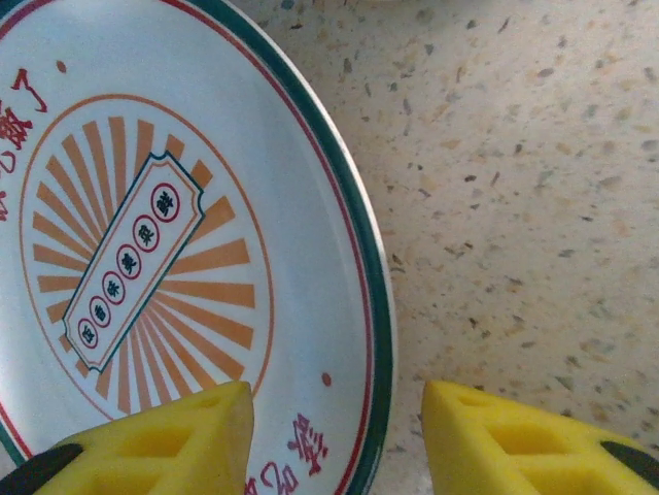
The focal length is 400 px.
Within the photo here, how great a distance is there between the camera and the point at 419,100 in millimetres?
86

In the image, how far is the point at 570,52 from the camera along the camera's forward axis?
0.073 meters

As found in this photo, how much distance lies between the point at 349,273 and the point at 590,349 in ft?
0.165

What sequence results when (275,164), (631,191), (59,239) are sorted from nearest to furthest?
1. (631,191)
2. (275,164)
3. (59,239)

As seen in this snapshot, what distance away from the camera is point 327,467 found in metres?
0.097

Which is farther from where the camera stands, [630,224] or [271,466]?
[271,466]

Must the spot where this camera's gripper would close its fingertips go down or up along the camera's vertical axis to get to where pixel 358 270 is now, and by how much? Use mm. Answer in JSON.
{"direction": "up", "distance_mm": 31}

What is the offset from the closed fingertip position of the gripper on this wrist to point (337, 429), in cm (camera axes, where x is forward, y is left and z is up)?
(0.1, 0.0, -0.7)

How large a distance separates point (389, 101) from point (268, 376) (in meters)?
0.077

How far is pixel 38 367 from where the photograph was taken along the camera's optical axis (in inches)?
6.28

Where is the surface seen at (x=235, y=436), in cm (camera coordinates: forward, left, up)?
(7.9, 1.9, -3.7)

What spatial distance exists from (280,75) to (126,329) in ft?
0.334

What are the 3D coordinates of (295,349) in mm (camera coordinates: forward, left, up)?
(103, 9, -25)

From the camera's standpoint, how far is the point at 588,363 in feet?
0.264

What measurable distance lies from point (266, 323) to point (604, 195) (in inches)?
3.25

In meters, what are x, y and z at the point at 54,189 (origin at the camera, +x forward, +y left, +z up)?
(0.137, 0.095, 0.021)

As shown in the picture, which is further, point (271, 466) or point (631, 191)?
point (271, 466)

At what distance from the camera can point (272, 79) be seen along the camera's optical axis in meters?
0.081

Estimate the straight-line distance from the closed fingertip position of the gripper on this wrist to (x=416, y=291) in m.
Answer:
0.031

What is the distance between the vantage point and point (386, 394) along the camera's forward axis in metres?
0.082

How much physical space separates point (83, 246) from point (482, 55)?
5.29 inches

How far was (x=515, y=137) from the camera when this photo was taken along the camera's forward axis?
79 mm

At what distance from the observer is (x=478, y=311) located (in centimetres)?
8.8

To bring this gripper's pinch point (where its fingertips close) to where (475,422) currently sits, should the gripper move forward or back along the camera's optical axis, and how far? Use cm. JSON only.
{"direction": "back", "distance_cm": 2.4}

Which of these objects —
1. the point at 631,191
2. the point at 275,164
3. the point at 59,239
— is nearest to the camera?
the point at 631,191

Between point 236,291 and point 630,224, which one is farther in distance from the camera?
point 236,291

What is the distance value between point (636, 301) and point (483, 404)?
3.5cm
